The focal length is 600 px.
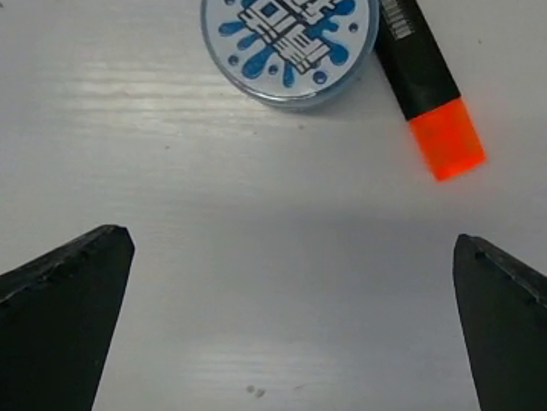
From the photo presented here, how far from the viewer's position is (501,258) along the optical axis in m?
0.121

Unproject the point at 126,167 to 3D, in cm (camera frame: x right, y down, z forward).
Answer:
(-6.9, -1.8, 28.8)

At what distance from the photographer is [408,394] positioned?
29.5cm

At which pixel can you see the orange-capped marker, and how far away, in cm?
(422, 69), 26.2 cm

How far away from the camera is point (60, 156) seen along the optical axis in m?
0.289

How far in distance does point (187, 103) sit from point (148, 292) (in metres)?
0.093

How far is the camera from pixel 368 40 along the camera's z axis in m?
0.209

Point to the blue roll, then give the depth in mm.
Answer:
(281, 17), 209 mm

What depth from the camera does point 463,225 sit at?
0.283m

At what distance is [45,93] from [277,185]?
11.7cm

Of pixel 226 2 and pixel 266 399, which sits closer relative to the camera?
pixel 226 2

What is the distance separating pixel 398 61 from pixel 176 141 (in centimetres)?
10.9

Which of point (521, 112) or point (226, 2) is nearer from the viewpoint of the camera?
point (226, 2)

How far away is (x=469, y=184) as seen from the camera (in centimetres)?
28.0

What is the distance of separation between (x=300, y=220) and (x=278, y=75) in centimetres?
9.2

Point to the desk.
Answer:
(6, 81)

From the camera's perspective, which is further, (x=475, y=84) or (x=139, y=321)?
(x=139, y=321)

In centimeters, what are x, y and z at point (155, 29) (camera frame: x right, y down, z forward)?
(-5.5, -8.2, 27.9)

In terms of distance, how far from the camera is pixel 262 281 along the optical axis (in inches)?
11.47

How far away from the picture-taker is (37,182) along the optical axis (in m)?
0.291
